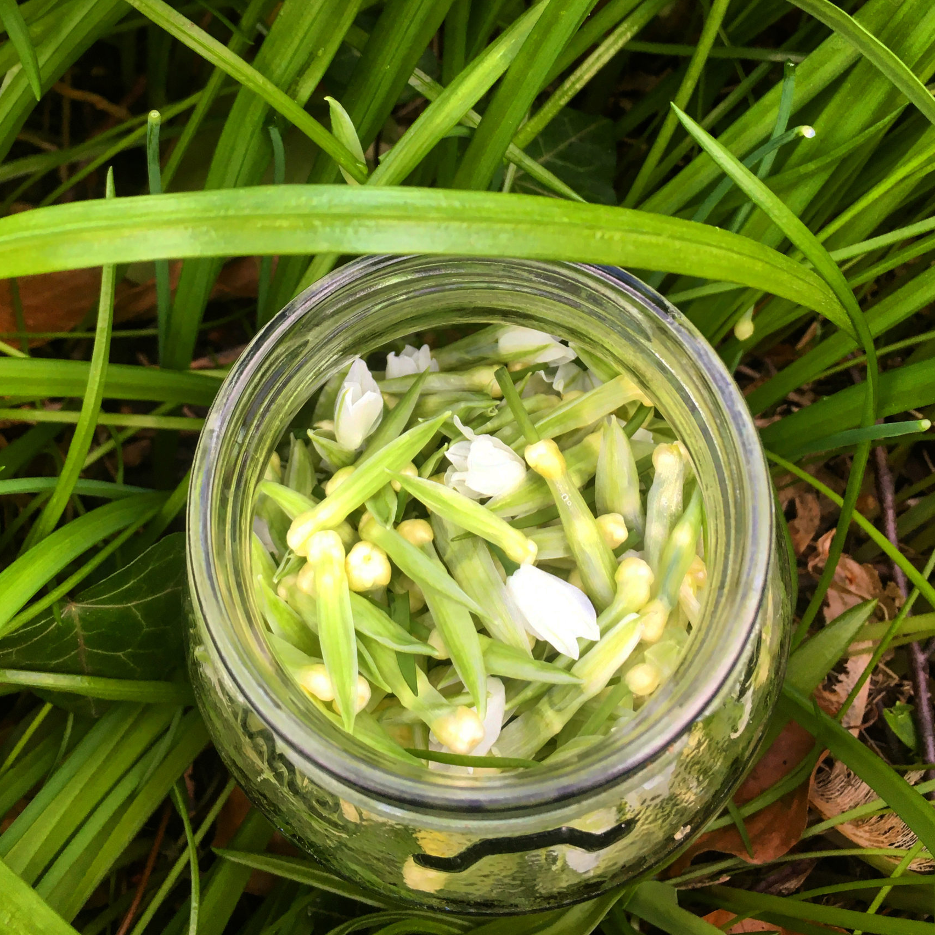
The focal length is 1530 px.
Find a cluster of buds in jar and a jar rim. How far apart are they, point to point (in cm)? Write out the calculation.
Cluster of buds in jar: pixel (479, 552), depth: about 19.4 cm
Jar rim: pixel (507, 783), depth: about 16.9 cm
Difference in the image plane: about 2.2 cm
Depth difference = 19.4 - 16.9 = 2.5 cm
Straight-line distance = sqrt(difference in the image plane^2 + depth difference^2) = sqrt(2.2^2 + 2.5^2) = 3.3 cm
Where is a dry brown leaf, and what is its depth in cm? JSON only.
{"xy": [72, 301], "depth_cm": 24.6}
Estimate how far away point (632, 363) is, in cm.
19.9
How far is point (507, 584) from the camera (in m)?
0.193
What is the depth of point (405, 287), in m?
0.202
